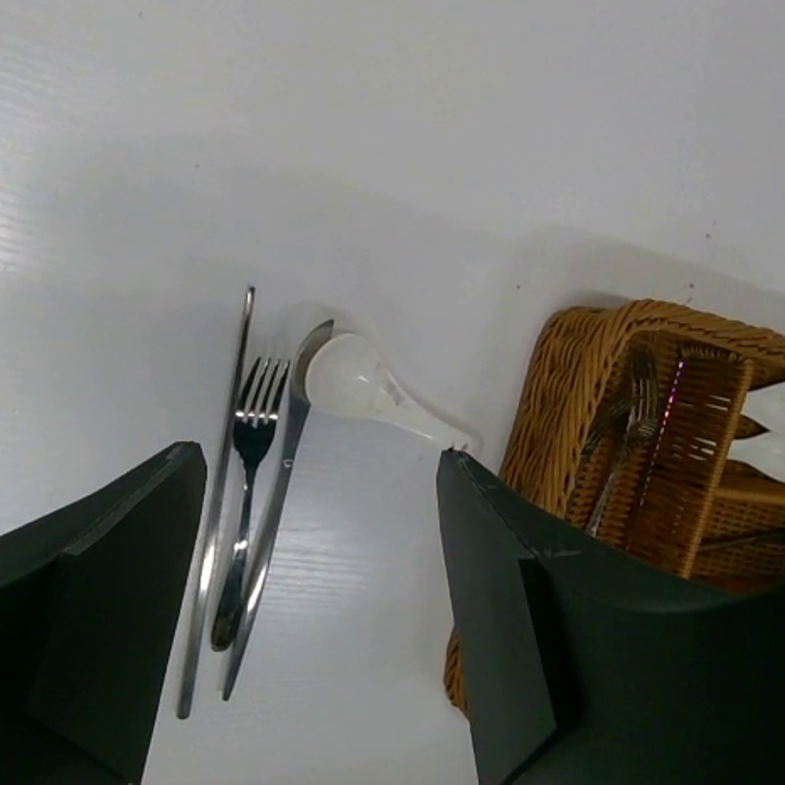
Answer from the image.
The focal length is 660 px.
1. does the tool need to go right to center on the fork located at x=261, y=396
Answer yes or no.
No
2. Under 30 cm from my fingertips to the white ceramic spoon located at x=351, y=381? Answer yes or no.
Yes
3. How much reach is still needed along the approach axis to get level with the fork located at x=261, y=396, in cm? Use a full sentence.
The axial distance from the jaws to the fork located at x=261, y=396 is 12.7 cm.
